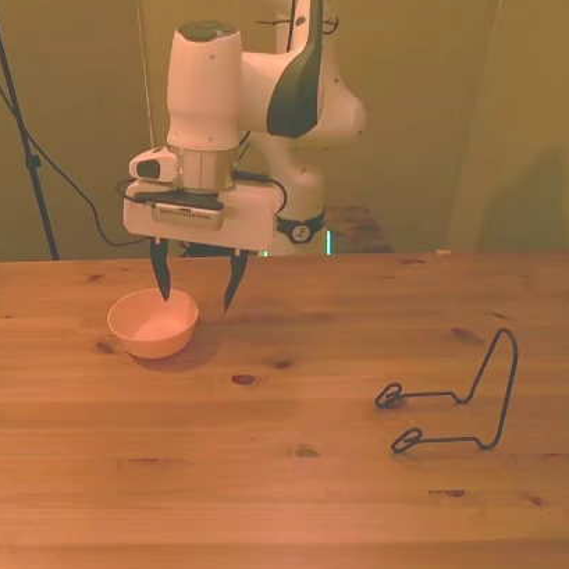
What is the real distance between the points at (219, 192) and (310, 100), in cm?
15.4
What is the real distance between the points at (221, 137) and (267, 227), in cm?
12.3
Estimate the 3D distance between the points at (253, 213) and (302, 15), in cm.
26.3
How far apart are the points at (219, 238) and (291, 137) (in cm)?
15.6
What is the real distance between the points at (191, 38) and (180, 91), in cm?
5.5
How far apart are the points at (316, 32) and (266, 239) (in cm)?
26.7
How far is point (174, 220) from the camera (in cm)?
70.5
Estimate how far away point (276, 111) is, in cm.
66.6
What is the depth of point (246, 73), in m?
0.665
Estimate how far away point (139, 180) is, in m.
0.681
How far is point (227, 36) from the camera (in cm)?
59.2
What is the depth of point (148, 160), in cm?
66.4
